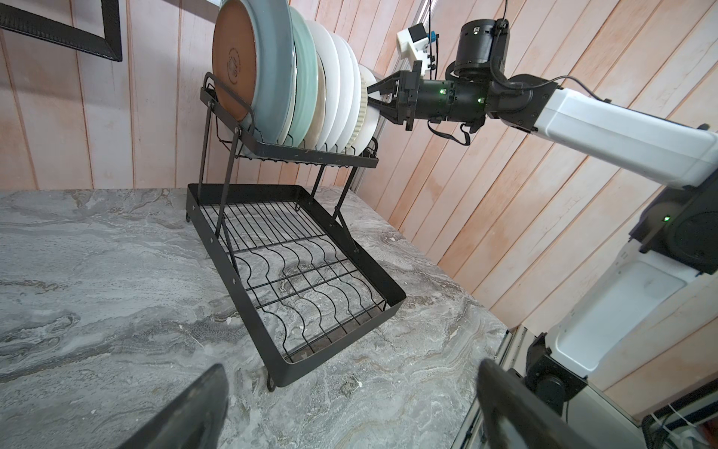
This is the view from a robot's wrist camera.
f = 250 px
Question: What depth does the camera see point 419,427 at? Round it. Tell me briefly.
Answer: 15 in.

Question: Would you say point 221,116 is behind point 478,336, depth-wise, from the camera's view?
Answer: no

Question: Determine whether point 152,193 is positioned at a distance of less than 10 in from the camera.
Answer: no

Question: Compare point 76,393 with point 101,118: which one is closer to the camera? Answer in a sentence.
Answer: Point 76,393 is the nearer one.

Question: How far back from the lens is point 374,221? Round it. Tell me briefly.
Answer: Around 34 in.

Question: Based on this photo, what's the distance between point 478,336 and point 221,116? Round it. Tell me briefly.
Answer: approx 27 in

